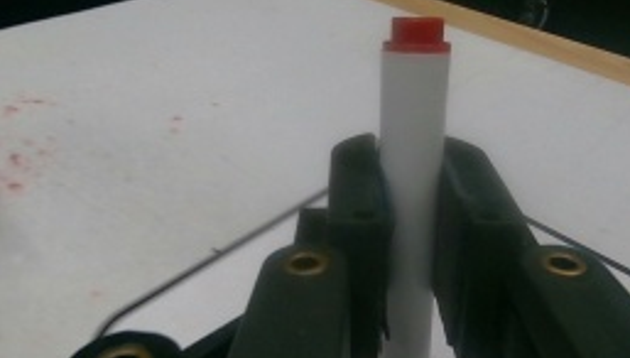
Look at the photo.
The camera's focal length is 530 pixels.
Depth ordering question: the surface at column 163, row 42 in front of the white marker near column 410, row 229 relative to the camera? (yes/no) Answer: No.
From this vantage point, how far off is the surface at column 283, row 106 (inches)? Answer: Around 11.8 inches.
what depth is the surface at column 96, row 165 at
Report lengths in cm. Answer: Around 25.6 centimetres.
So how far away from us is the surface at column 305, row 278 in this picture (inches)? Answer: Around 2.8 inches.
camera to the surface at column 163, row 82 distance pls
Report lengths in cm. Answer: Around 32.5 centimetres.
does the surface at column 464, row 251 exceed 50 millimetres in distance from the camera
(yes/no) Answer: Yes.
